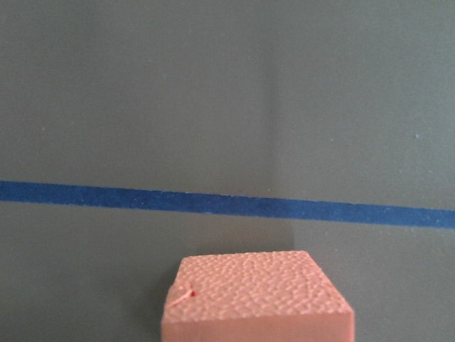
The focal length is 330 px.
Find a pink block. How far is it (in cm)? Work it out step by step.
Location: (264, 296)
Endpoints: (167, 296), (342, 296)
Size in the image = 342 − 167 = 175 px
Physical size ≈ 6.0 cm
Depth = focal length × physical size / size in the image = 330 × 6.0 / 175 = 11.3 cm
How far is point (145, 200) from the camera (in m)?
0.162
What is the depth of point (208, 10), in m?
0.156
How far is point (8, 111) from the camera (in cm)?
15.7
